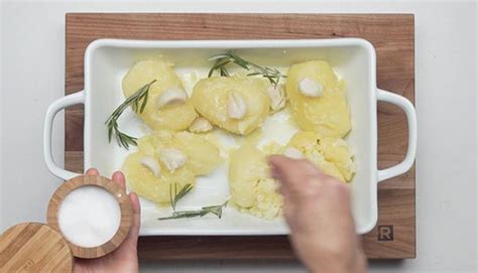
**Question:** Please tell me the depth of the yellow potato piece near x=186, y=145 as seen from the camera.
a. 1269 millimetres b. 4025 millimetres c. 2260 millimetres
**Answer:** a

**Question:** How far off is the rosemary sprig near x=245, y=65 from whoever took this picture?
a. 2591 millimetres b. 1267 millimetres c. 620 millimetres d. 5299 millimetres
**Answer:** b

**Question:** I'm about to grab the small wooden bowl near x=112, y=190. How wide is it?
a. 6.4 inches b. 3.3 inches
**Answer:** b

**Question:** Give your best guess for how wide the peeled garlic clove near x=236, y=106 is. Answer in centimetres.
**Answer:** 2.1 centimetres

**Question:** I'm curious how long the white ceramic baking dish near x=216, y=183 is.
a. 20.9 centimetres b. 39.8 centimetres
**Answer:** b

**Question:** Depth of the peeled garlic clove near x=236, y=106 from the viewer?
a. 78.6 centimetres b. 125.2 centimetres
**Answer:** b

